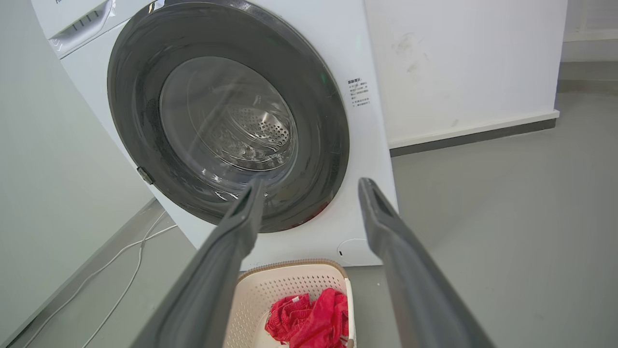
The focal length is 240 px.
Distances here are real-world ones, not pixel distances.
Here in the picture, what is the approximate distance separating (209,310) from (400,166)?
1.072 metres

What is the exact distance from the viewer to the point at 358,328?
56.4 cm

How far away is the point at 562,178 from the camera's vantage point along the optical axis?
0.718 meters

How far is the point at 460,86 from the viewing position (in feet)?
2.958

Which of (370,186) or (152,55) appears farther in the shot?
(152,55)

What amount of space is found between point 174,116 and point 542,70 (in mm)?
1207

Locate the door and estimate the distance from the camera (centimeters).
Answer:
(318, 107), 39.2 centimeters

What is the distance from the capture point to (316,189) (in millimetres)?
490

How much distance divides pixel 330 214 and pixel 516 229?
0.529 m

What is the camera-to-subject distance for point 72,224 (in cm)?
102.3

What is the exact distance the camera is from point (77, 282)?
1027mm

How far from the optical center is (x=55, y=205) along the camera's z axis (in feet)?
3.183

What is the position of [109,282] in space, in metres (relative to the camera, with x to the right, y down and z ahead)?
(-0.851, 0.475, 1.005)

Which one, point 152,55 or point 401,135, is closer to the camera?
point 152,55

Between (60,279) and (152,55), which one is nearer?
(152,55)

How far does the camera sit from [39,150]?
36.59 inches

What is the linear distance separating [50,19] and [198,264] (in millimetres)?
663

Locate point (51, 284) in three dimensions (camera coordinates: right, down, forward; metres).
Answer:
(-1.045, 0.459, 0.927)
